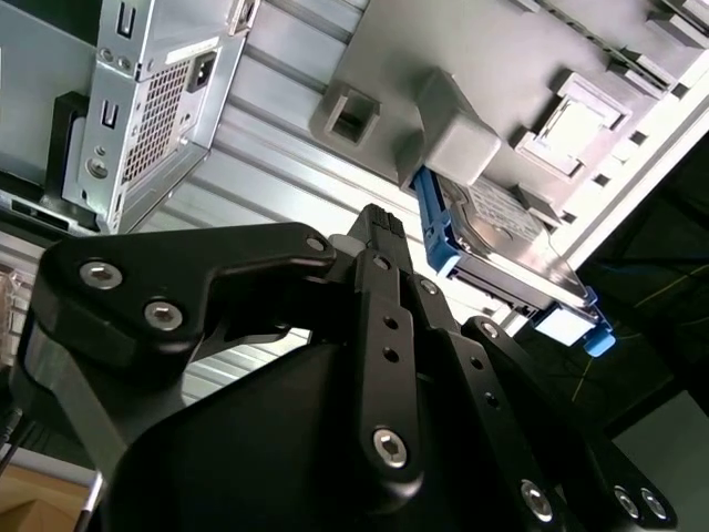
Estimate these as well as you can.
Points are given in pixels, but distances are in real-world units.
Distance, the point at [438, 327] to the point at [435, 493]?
The distance is about 4.6 cm.
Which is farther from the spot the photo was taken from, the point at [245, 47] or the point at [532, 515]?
Farther: the point at [245, 47]
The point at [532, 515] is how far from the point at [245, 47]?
Roughly 33.9 cm.
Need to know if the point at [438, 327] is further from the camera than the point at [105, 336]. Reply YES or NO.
YES
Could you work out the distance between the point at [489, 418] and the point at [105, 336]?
About 6.6 cm apart.
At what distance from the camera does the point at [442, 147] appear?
Close to 20.6 cm.
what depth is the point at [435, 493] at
Its depth is about 6.9 cm.
